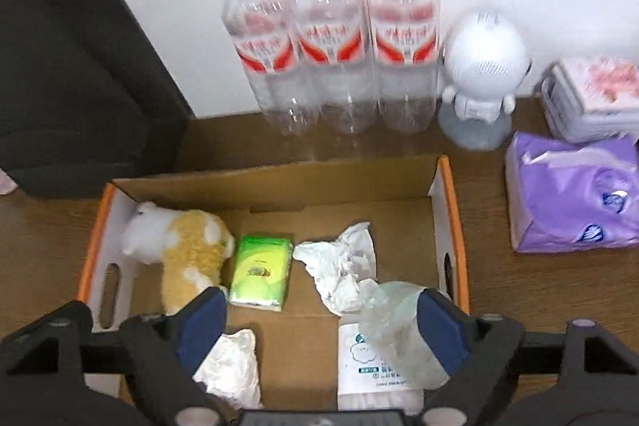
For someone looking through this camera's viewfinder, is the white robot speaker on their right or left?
Right
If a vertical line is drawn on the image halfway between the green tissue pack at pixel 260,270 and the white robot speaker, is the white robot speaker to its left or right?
Right
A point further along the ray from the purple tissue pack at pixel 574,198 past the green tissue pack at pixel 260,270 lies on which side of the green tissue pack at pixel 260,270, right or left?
Left
